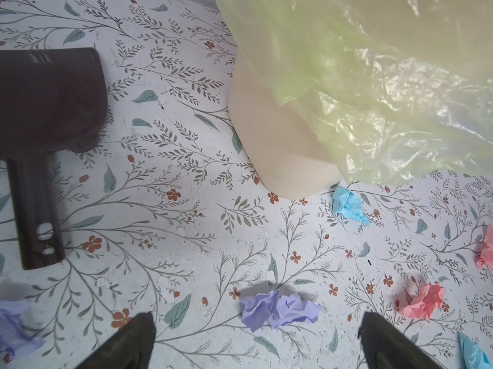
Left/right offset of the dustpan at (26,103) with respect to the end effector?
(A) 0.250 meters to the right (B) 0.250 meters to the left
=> (B)
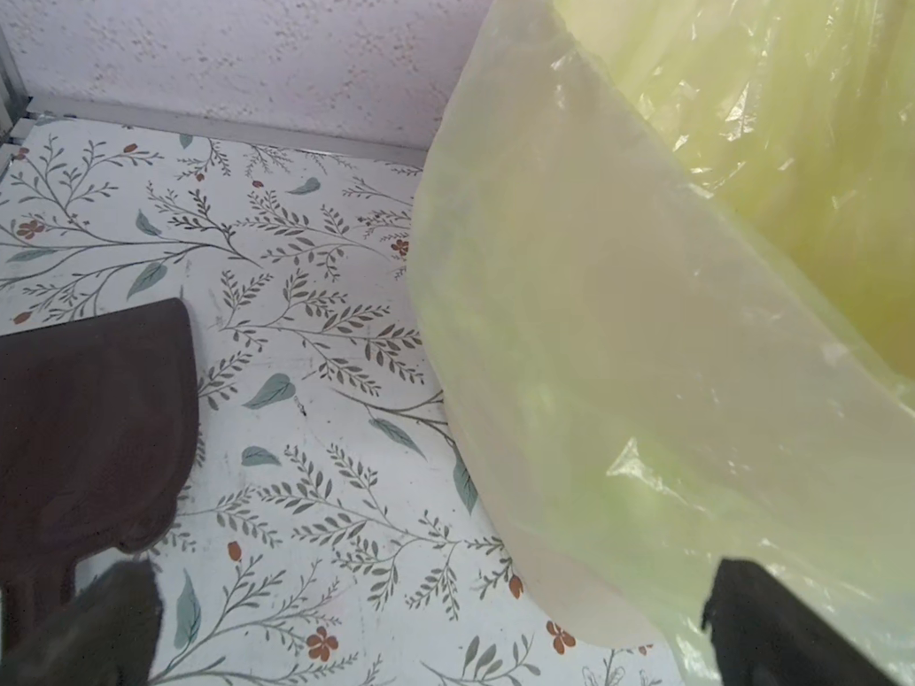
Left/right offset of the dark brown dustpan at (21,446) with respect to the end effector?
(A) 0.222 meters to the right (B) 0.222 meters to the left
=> (B)
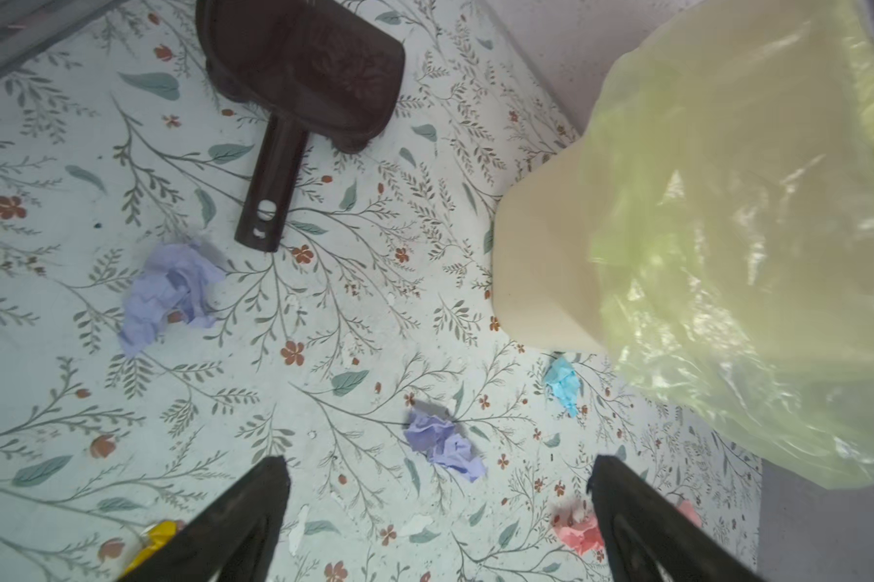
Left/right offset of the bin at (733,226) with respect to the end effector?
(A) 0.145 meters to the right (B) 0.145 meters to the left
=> (A)
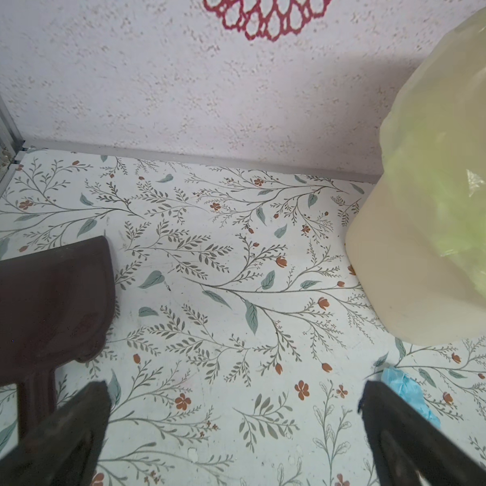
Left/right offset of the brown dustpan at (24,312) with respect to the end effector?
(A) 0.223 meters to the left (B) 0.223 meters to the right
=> (A)
